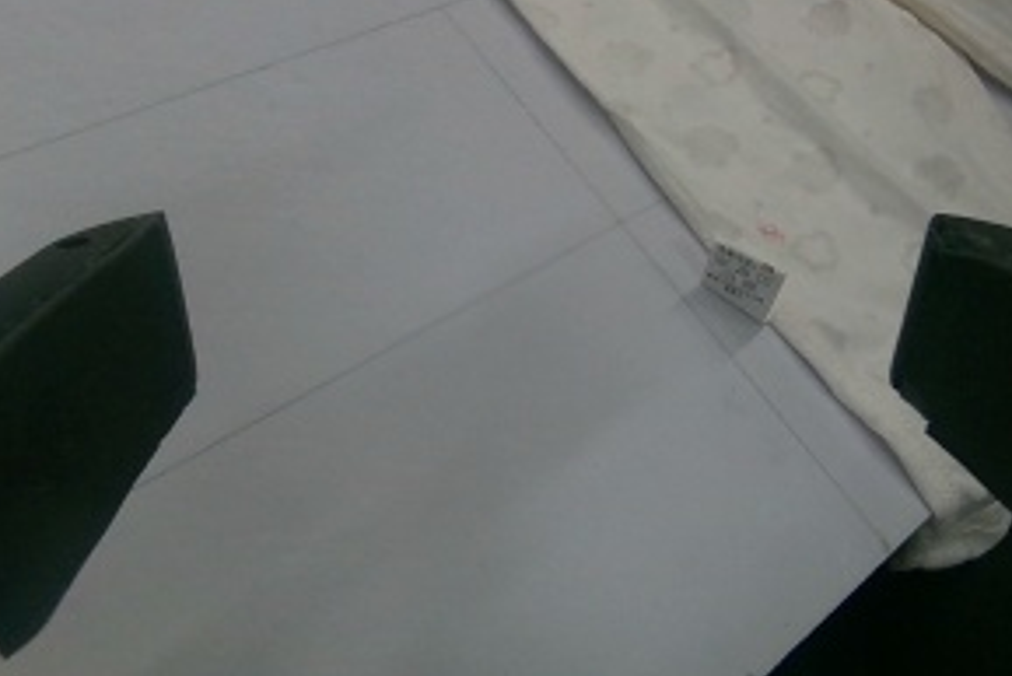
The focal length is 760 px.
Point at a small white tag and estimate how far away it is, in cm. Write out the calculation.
Pixel: (740, 274)
Opposite edges: (709, 265), (774, 298)
Size in the image = sqrt((774 - 709)^2 + (298 - 265)^2) = 73 px
True size ≈ 1.9 cm
Distance from the camera = focal length * true size / size in the image = 760 * 1.9 / 73 = 19.8 cm
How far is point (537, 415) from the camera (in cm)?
18.3
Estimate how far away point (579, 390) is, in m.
0.187
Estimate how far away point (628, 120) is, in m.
0.228
